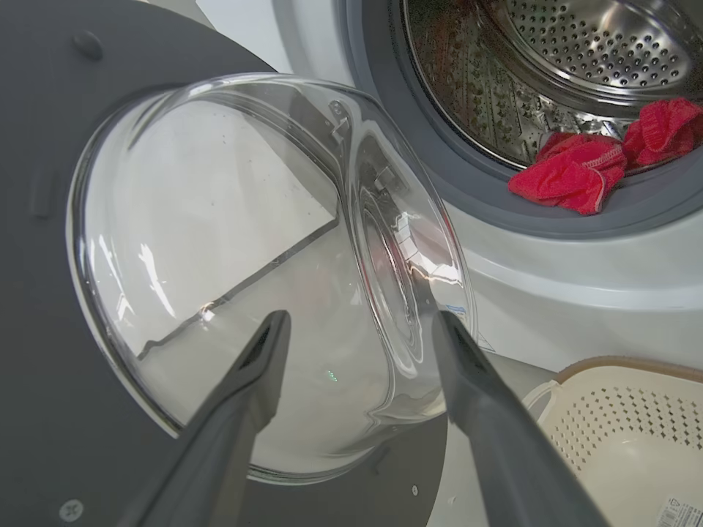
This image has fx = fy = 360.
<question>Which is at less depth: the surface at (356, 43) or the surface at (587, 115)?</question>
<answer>the surface at (356, 43)</answer>
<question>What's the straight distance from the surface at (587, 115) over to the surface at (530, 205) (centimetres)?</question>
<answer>27.1 centimeters</answer>
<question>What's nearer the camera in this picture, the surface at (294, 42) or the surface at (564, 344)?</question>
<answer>the surface at (294, 42)</answer>
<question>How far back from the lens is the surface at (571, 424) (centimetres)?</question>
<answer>41.8 centimeters</answer>
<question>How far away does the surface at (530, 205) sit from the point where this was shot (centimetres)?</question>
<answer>37.4 centimeters</answer>
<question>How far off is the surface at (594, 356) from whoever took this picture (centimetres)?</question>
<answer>40.8 centimeters</answer>
